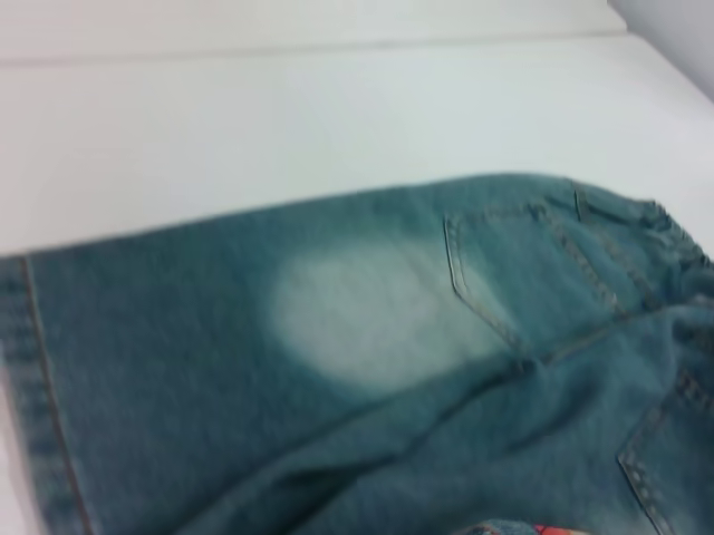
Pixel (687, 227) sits 60 centimeters from the camera.
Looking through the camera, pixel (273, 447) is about 30 centimeters away.
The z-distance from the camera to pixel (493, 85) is 60 centimeters.
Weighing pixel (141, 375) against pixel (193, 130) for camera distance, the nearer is pixel (141, 375).
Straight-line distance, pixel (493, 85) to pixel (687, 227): 21 centimeters.
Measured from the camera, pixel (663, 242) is 55 centimeters away.
